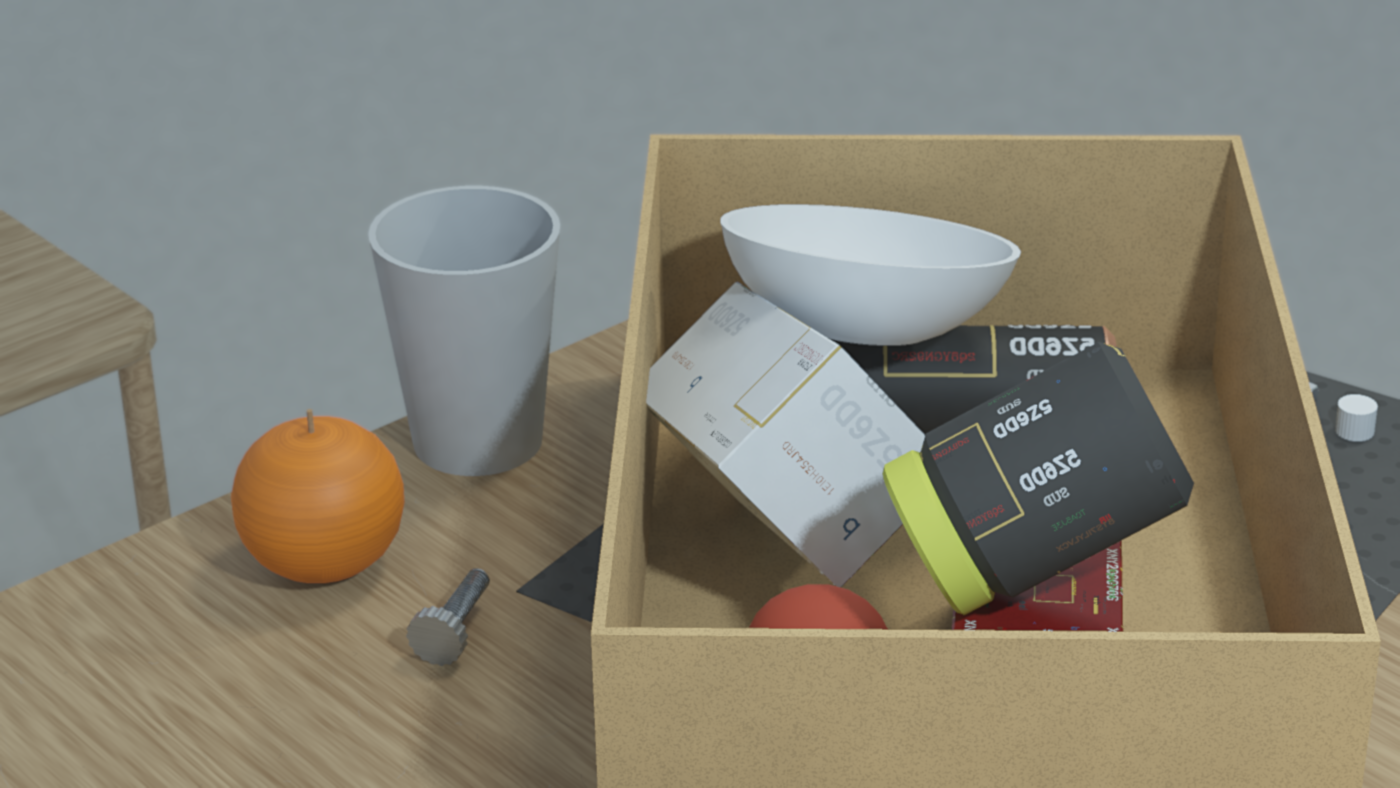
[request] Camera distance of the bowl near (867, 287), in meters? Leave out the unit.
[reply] 1.17
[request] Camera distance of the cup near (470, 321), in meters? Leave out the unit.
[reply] 1.23
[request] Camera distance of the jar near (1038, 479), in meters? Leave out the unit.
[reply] 1.01
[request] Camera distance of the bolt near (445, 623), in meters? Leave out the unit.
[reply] 1.15
